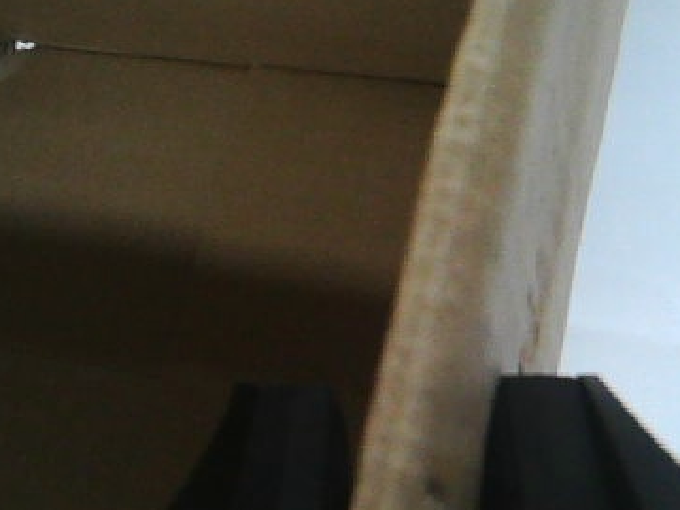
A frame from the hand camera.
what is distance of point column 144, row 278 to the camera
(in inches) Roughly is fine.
14

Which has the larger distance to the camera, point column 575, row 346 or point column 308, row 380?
point column 575, row 346

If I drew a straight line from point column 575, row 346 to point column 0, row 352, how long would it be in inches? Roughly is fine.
9

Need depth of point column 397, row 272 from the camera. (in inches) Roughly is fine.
14

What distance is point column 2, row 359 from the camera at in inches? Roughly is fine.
15

